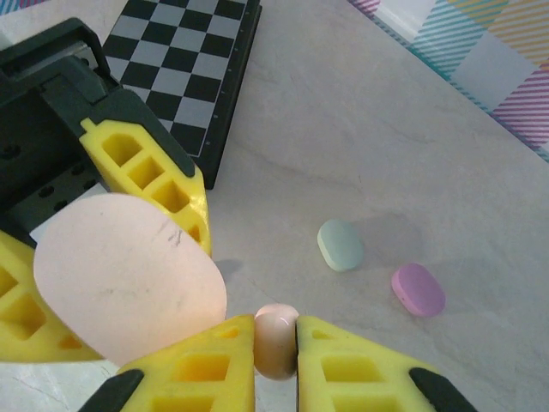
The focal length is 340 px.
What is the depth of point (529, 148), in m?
0.52
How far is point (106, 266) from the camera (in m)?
0.10
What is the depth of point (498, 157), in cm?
48.5
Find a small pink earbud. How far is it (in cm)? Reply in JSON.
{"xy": [276, 339], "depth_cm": 8.7}
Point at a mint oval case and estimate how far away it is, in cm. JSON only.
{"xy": [340, 245], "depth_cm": 37.0}
